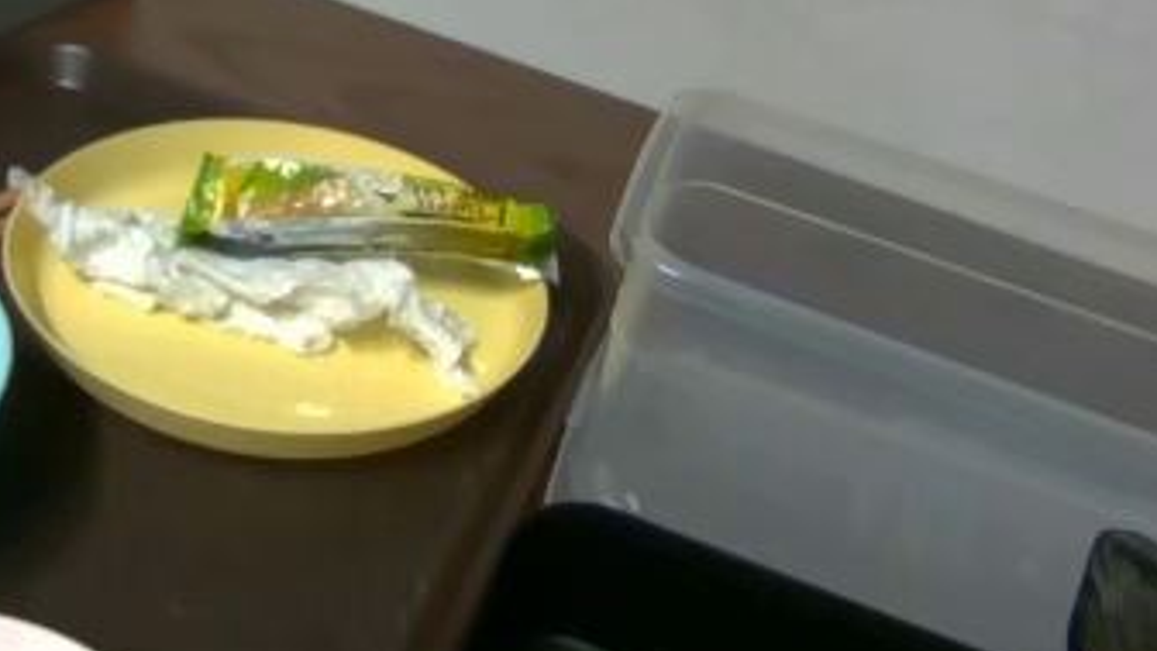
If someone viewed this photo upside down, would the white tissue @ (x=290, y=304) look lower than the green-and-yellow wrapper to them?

no

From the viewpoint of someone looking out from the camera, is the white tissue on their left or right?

left

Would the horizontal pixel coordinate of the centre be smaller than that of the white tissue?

no

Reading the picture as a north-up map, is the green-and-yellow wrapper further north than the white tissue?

yes

